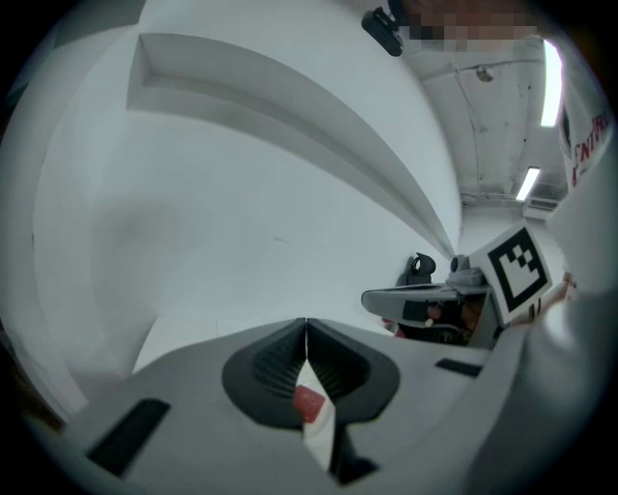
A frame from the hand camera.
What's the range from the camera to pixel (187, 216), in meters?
Its depth is about 0.300 meters.
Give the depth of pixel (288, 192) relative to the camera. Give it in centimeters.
That's 44.4 centimeters.
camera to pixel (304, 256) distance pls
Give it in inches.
About 20.0 inches.
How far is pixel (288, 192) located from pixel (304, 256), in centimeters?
Just about 22.2 centimeters.
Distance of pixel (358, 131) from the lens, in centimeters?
Roughly 43.4 centimeters from the viewpoint.
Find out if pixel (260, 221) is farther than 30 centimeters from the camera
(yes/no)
Yes.
